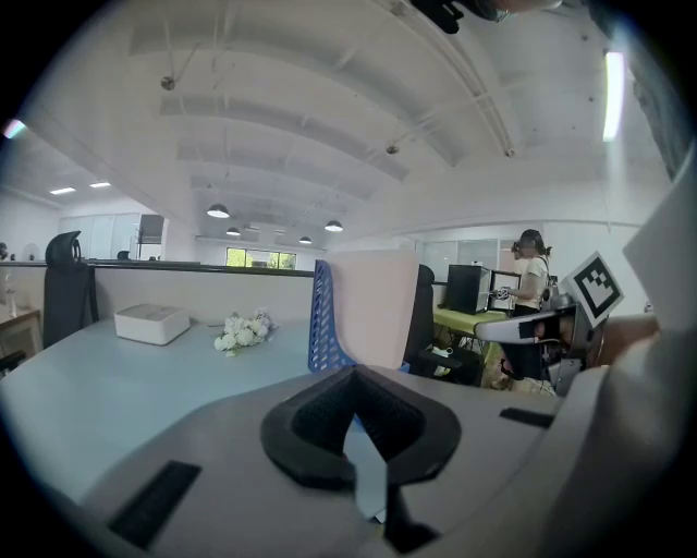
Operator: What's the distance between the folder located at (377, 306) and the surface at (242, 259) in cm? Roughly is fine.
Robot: 664cm
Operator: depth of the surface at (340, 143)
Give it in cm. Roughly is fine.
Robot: 278cm
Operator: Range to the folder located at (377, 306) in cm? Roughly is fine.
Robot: 29cm
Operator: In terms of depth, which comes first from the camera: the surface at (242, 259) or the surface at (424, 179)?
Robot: the surface at (424, 179)
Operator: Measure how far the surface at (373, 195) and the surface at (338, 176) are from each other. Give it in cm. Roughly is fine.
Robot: 135cm
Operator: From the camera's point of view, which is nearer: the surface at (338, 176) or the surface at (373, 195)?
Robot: the surface at (338, 176)
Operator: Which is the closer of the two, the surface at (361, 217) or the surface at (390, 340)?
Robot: the surface at (390, 340)
